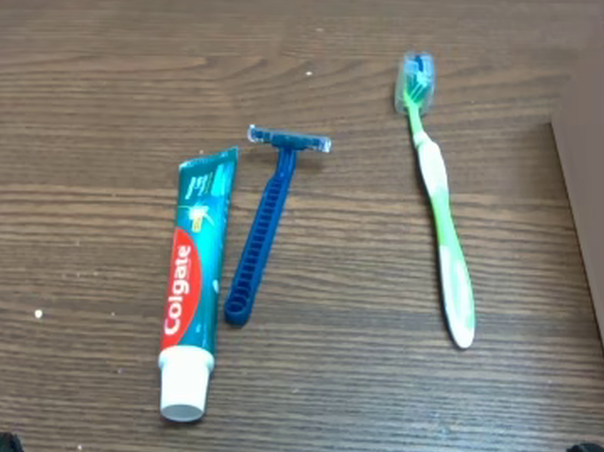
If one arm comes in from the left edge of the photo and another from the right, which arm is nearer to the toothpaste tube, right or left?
Left
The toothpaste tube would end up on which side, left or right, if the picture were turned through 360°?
Left
